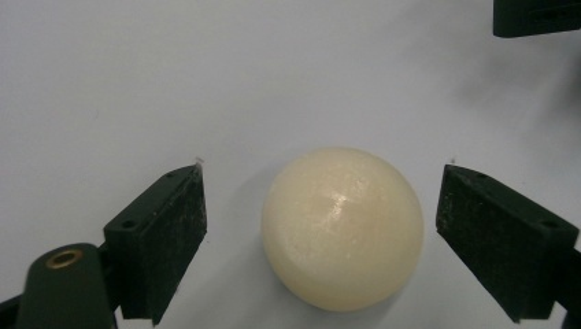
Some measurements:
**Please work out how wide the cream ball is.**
The estimated width of the cream ball is 6.3 cm.

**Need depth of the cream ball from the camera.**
Measured from the camera, the cream ball is 10.9 cm away.

